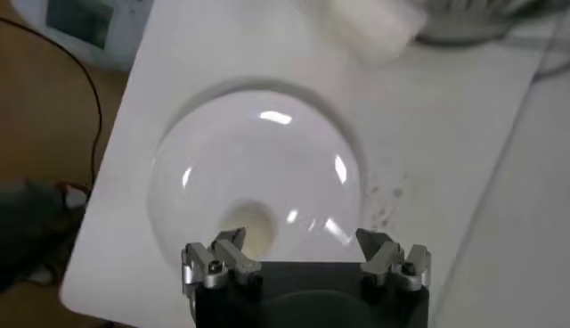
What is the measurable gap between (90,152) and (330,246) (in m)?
0.985

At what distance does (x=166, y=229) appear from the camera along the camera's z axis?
1.431 ft

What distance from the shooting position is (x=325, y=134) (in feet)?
1.451

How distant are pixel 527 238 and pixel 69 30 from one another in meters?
1.224

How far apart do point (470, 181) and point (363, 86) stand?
0.831 ft

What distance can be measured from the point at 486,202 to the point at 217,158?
46.5cm

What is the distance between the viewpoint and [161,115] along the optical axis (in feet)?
1.397

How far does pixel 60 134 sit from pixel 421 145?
116.6 centimetres

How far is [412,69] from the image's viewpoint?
46.5 centimetres

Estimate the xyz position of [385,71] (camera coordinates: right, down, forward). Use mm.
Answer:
(153, -148, 460)

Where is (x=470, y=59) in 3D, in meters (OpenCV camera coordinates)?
(0.300, -0.174, 0.475)

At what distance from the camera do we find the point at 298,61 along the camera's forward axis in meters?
0.441

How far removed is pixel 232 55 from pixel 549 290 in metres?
0.541

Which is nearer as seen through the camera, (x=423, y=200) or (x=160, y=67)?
(x=160, y=67)

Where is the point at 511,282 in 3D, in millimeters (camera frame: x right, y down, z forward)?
(329, 172, 425)

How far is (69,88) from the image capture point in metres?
1.006

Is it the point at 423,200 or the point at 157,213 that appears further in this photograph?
the point at 423,200

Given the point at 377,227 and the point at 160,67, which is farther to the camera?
the point at 377,227

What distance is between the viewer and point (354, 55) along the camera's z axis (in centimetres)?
45.0

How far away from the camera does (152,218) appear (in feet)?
1.411

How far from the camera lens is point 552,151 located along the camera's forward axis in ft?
1.657
